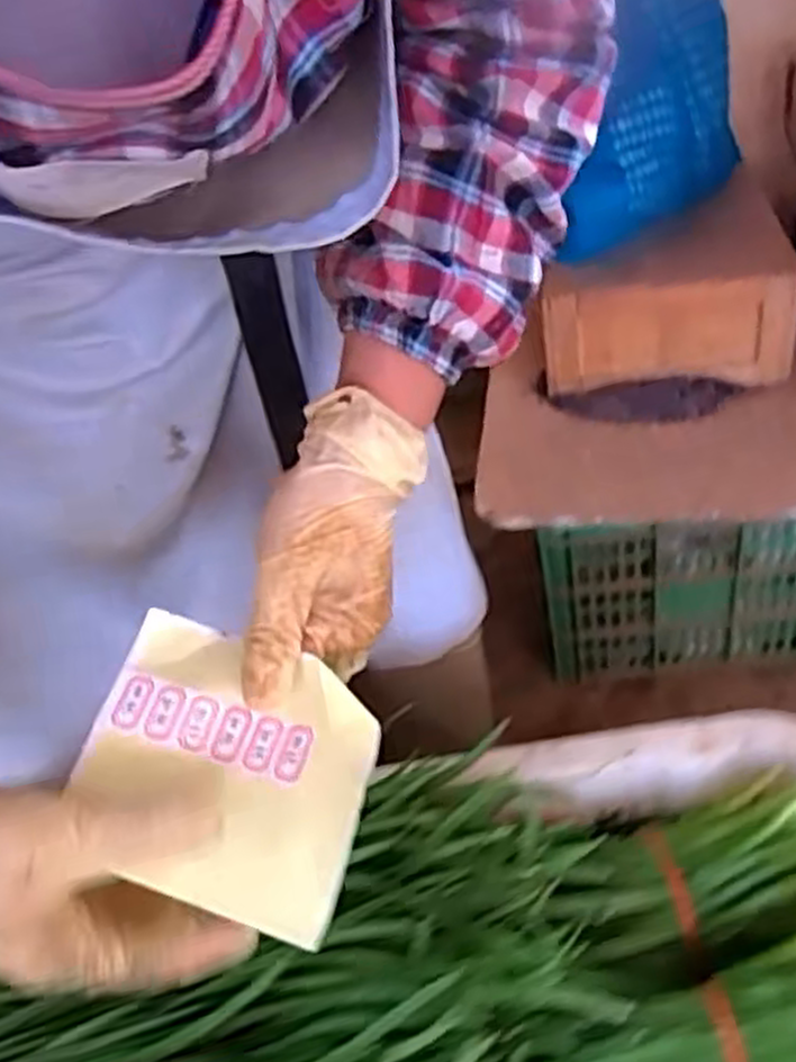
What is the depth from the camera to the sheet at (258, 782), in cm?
34.3
